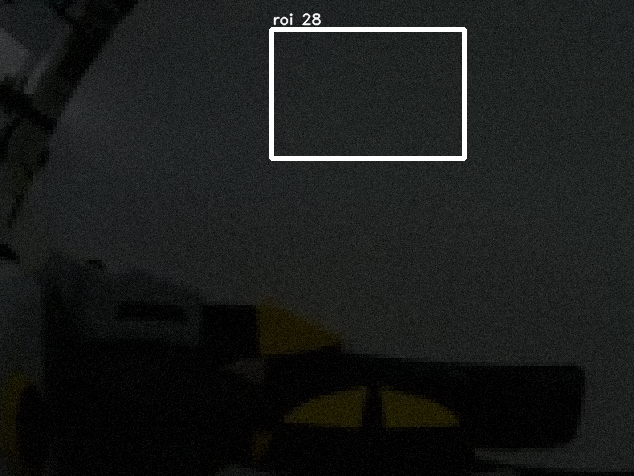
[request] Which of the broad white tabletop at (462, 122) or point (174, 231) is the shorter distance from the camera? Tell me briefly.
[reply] The broad white tabletop at (462, 122) is closer.
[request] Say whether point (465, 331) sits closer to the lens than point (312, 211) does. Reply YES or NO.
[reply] YES
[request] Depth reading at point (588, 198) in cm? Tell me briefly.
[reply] 13.1 centimeters from the camera.
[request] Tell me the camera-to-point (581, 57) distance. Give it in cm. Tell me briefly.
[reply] 14.5 centimeters or so.
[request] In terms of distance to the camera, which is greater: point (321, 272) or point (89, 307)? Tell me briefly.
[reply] It would be point (321, 272).
